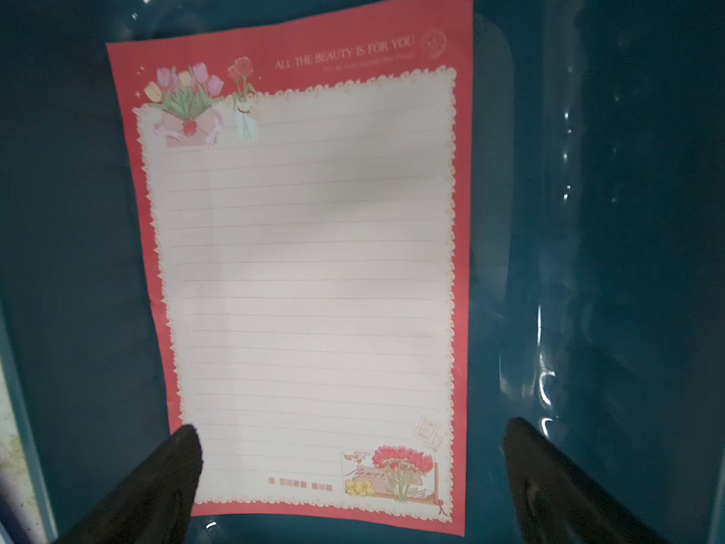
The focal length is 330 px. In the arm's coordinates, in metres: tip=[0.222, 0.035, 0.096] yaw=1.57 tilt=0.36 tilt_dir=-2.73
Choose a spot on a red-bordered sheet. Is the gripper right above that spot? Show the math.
Red-bordered sheet: pixel (299, 130)
Where the gripper would land: (371, 341)
Gap right in the image ≈ -0.035 m
Gap up in the image ≈ 0.096 m
Image right, in the arm's axes = (cos(yaw), sin(yaw)) = (cos(1.57), sin(1.57)) = (0.001, 1.000)
Image up, in the arm's axes = (-sin(yaw), cos(yaw)) = (-1.000, 0.001)
Move = gap right × image right + gap up × image up = -0.035 × (0.001, 1.000) + 0.096 × (-1.000, 0.001) = (-0.096, -0.035) m
New position = tip + move = (0.222, 0.035) + (-0.096, -0.035) = (0.126, 0.000) m
Distance to move = √((-0.096)² + (-0.035)²) = 0.102 m
Lined up (within 0.02 m)? 0.102 ≥ 0.02, so no
